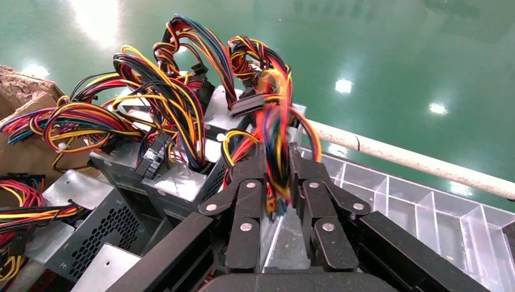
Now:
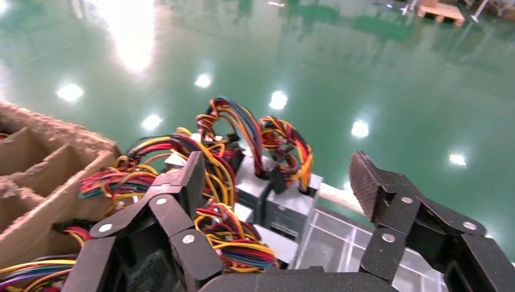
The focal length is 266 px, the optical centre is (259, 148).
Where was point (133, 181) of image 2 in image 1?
[73, 115]
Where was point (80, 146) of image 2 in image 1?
[10, 91]
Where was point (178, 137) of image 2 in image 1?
[126, 61]
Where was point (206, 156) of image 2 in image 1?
[161, 78]
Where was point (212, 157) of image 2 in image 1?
[170, 81]
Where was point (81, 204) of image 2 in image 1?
[17, 155]
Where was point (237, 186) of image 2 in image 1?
[208, 122]
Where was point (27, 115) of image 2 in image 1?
out of view
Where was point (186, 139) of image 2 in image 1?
[135, 61]
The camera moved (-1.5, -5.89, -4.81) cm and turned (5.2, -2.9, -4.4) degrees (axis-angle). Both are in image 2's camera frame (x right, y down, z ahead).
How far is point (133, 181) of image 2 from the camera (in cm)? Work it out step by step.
Match in image 1: (73, 115)
Lens distortion: small
Corrected for the turn = (73, 115) rotated by (-5.2, 2.9, 4.4) degrees = (96, 127)
Shift in y = 127 − 181 = -54 px
Pixels from centre = 127 − 148 = -21 px
Depth = (focal length × move down − pixels from centre × move ahead) ÷ shift = (266 × (-5.89) − (-21) × (-4.81)) ÷ (-54) = (-1566.74 − 101.01) ÷ (-54) = -1667.75 ÷ (-54) = 30.9 cm
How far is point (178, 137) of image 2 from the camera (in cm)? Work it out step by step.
Match in image 1: (126, 61)
Lens distortion: small
Corrected for the turn = (126, 61) rotated by (-5.2, 2.9, 4.4) degrees = (151, 80)
Shift in y = 80 − 137 = -57 px
Pixels from centre = 80 − 148 = -68 px
Depth = (focal length × move down − pixels from centre × move ahead) ÷ shift = (266 × (-5.89) − (-68) × (-4.81)) ÷ (-57) = (-1566.74 − 327.08) ÷ (-57) = -1893.82 ÷ (-57) = 33.2 cm
